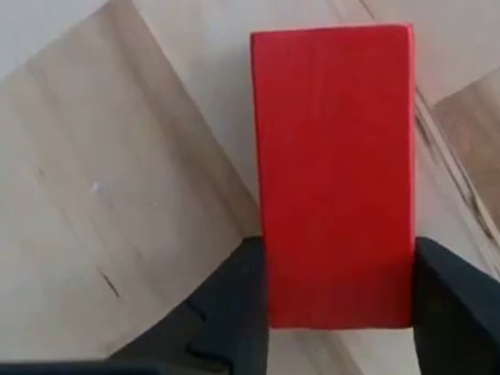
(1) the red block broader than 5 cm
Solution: No.
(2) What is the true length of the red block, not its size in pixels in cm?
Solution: 5.6 cm.
